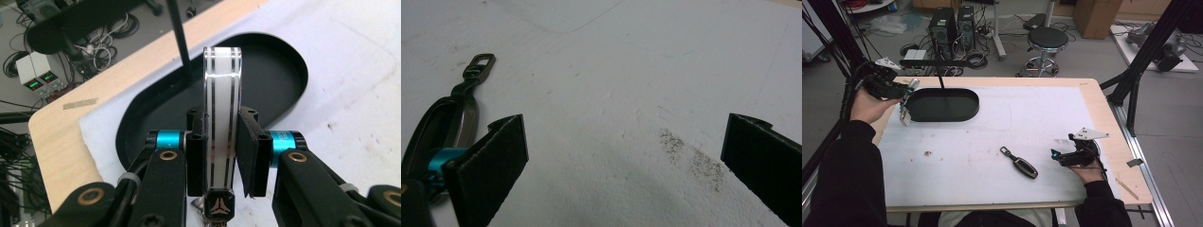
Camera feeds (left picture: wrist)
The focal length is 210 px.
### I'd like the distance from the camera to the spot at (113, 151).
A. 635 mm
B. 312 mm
B

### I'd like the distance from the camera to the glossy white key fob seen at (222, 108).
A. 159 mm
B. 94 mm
B

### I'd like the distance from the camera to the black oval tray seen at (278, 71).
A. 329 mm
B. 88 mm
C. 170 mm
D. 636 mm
A

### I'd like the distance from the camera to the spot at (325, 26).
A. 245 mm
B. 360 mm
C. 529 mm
B

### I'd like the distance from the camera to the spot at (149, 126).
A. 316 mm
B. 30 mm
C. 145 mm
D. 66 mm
A

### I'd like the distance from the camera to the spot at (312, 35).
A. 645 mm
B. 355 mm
B

